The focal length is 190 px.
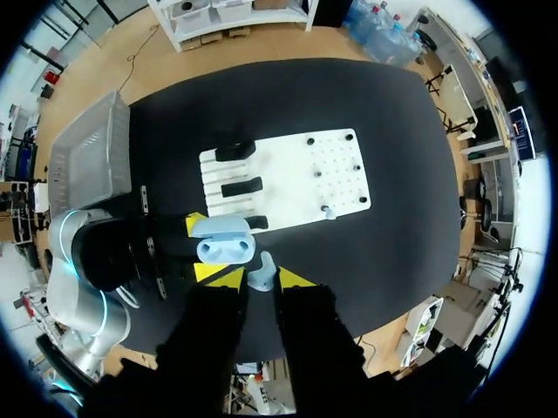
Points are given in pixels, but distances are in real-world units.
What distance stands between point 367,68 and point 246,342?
0.709m

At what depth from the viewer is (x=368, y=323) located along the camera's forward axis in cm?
32.7

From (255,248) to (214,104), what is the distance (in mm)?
285

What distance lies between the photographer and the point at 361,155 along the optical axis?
318 mm

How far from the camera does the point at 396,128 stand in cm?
32.0

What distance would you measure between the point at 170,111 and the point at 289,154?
263mm

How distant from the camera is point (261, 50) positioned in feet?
3.451

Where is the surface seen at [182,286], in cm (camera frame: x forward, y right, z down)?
(31.0, -16.8, 16.4)

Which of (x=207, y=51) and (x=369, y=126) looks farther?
(x=207, y=51)

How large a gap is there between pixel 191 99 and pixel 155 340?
0.581 m

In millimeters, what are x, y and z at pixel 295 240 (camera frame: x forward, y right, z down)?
(317, 47, 66)

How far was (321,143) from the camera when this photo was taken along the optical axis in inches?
12.26

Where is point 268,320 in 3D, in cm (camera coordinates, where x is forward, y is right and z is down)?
(31.9, 0.0, 23.8)

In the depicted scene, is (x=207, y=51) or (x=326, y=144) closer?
(x=326, y=144)

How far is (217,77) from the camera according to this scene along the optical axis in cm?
31.1

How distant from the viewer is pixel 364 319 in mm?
326

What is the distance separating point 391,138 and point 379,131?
0.036m

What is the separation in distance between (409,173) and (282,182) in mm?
295

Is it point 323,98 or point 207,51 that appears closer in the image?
point 323,98

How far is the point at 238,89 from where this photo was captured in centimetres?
31.2

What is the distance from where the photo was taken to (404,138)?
32.1 centimetres
